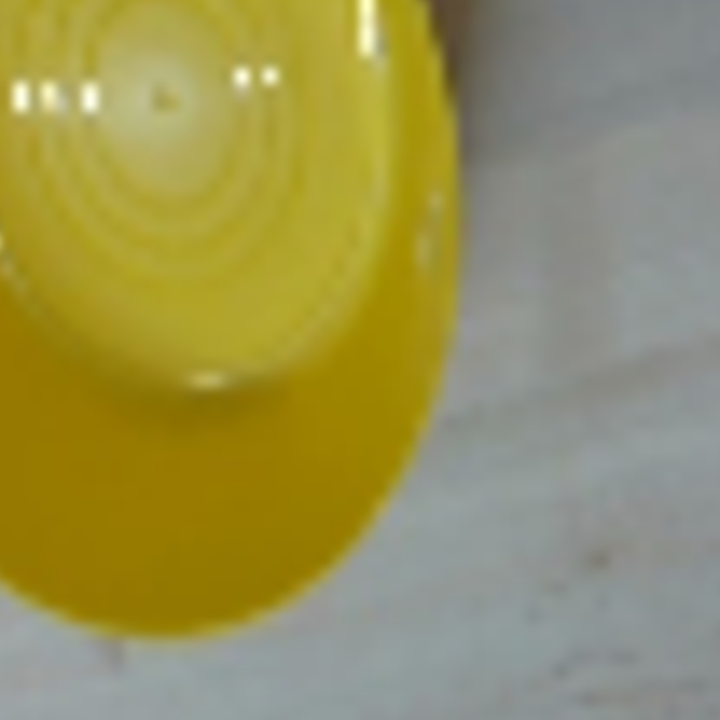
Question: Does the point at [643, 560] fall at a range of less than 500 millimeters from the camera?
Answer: yep

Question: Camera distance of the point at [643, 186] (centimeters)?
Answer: The point at [643, 186] sits about 33.7 centimeters away.

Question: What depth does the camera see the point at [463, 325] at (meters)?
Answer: It's roughly 0.349 meters from the lens.

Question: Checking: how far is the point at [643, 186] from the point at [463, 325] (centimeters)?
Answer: Roughly 4.2 centimeters in a straight line.

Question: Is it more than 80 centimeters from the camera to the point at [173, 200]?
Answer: nope

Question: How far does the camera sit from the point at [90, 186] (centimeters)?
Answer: Looks like 34.5 centimeters.

